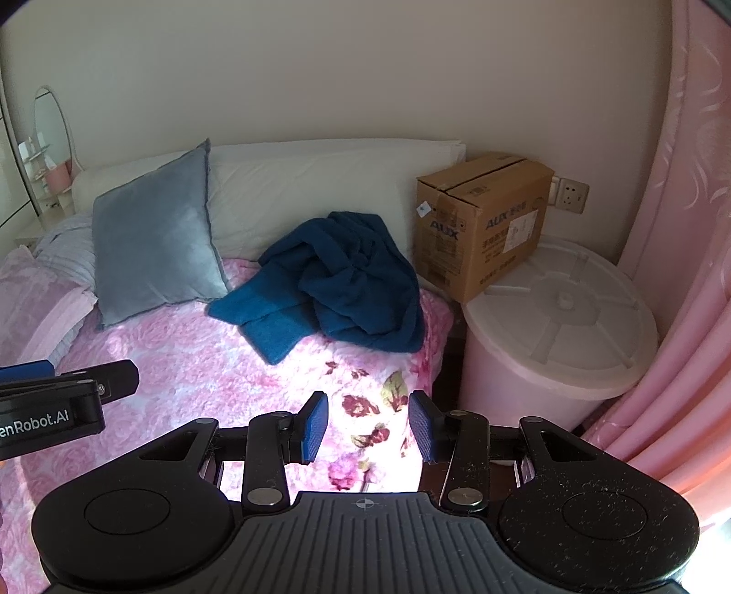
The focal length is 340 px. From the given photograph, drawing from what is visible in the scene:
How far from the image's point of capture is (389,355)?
1.960 ft

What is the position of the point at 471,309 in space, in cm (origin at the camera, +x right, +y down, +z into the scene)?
(21.0, -1.6, 64.0)

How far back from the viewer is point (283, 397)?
22.19 inches

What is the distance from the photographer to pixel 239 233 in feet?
2.552

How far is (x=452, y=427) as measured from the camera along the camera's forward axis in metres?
0.094

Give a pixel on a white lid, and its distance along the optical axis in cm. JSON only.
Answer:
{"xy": [558, 311], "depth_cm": 63.4}

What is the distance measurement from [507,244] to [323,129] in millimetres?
523

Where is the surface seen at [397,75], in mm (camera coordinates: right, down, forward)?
(77, -548, 629)

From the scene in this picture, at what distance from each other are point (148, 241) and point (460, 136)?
2.523 ft

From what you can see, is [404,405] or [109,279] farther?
[109,279]

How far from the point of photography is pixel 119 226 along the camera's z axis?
2.209 ft

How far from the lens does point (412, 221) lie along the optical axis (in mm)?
676

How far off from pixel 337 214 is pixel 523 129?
478mm

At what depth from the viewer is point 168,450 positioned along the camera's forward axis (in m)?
0.072

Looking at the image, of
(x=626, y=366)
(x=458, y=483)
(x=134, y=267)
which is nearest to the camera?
(x=458, y=483)

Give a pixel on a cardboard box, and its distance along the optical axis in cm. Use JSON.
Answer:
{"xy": [484, 224], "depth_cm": 53.4}

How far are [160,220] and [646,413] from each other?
1.075 metres

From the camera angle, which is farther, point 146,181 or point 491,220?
point 146,181

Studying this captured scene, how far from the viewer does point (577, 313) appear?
626 millimetres
